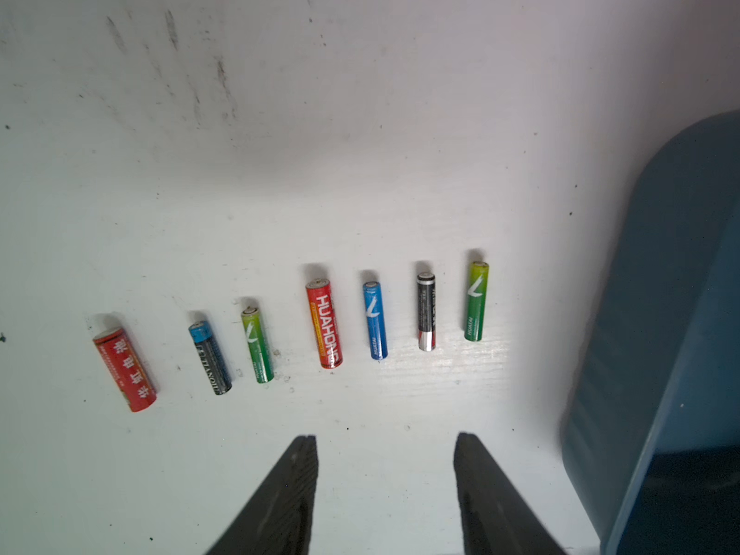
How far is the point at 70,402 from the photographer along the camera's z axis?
0.691 ft

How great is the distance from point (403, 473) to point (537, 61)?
0.245 m

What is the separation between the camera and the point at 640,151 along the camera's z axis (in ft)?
0.492

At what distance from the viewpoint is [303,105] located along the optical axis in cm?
15.2

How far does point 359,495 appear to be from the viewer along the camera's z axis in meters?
0.228

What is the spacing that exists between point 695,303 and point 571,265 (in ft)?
0.201

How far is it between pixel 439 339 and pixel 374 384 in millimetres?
50

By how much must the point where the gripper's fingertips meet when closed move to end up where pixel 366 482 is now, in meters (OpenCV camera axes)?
(-0.008, 0.088, 0.129)

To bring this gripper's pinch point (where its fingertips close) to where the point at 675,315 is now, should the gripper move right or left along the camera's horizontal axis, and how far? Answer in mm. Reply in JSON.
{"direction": "right", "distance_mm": 120}

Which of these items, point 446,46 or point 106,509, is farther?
point 106,509

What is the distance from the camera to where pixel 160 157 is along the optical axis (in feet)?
0.535

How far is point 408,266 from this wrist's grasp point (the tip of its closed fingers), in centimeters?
9.7

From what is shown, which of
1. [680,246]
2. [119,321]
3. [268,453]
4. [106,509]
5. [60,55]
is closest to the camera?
[680,246]

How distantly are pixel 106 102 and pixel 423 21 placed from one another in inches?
6.10

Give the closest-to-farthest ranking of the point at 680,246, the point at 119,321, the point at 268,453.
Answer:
the point at 680,246 < the point at 119,321 < the point at 268,453

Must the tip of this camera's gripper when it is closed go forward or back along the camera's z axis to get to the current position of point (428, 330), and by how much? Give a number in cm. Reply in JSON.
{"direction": "forward", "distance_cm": 8.0}

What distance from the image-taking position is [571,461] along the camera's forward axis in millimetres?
187

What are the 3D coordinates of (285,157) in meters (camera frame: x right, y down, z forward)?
(-0.042, -0.057, 0.160)

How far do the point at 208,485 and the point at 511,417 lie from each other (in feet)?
0.707

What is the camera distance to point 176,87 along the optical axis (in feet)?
0.502

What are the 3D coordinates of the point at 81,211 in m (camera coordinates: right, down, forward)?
(-0.151, -0.033, 0.173)

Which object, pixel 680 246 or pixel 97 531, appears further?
pixel 97 531

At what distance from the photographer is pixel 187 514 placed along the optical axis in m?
0.239

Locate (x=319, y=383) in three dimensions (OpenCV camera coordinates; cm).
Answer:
(-3.1, 6.3, 20.0)

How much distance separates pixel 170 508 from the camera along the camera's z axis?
237 mm

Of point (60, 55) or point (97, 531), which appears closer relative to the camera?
point (60, 55)

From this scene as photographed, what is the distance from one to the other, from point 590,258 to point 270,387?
0.205 m
